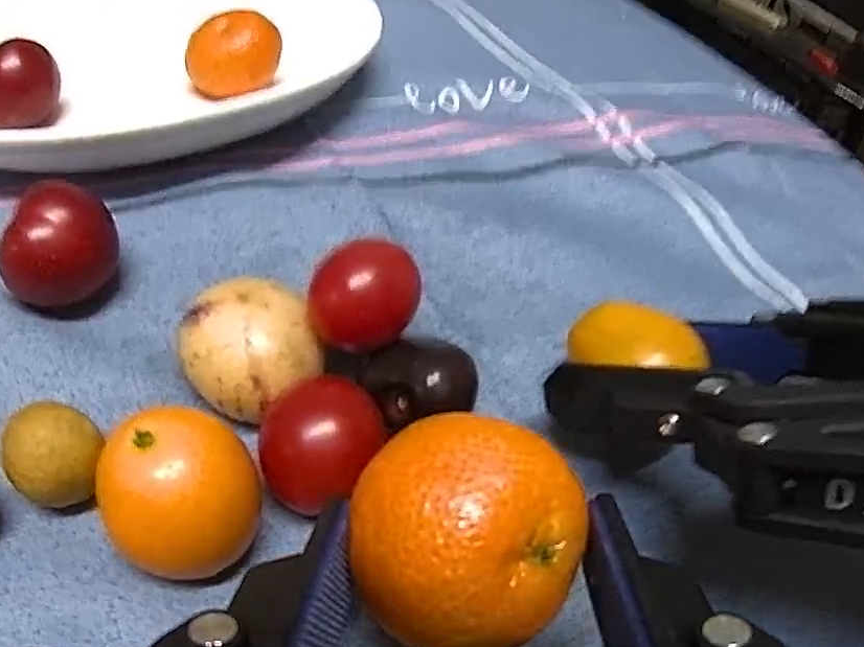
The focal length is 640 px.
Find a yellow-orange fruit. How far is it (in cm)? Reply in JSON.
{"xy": [634, 333], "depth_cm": 16.5}
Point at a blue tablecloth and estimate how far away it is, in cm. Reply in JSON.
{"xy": [572, 203], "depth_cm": 26.2}
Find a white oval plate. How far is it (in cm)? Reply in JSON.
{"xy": [133, 135], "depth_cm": 18.6}
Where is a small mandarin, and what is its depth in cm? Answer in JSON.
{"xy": [232, 53], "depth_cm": 24.0}
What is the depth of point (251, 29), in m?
0.241
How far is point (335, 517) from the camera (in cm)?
10.9
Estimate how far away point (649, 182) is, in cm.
28.7
